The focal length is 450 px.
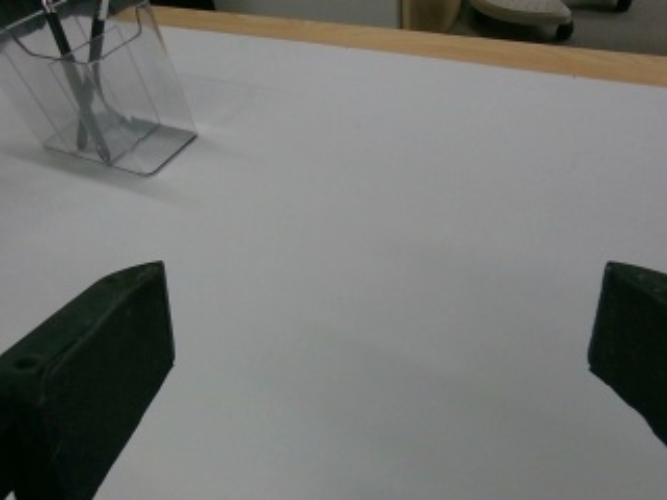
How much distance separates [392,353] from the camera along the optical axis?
0.687ft

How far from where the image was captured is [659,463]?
0.545ft

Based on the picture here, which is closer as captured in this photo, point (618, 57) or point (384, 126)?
point (384, 126)

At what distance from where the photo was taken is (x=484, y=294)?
226 mm

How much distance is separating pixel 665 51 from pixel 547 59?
1.492 metres

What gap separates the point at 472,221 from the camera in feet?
0.854

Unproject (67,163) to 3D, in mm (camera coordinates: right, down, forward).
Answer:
(-206, -67, 350)

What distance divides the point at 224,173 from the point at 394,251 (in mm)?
140

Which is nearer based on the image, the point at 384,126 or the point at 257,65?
the point at 384,126

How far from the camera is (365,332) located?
21.8 cm

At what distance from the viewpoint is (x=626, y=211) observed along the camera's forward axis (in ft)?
0.829

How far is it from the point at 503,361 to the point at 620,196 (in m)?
0.136

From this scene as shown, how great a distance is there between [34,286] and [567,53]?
468 millimetres

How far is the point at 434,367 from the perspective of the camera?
20.2cm

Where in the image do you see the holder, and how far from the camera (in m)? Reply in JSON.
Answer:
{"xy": [86, 84], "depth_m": 0.275}

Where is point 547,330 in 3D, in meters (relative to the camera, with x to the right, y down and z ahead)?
(0.099, 0.037, 0.208)

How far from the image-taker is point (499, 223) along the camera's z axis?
25.7 cm

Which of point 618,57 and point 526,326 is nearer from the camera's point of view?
point 526,326
